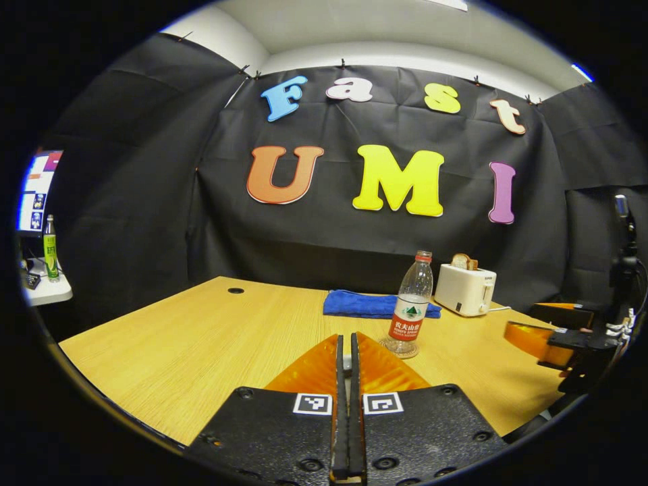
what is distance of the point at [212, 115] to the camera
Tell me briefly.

Its depth is about 81cm.

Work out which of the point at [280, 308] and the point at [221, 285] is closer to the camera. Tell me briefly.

That would be the point at [280, 308].

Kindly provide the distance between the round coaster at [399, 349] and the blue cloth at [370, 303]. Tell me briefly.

That's roughly 24cm.

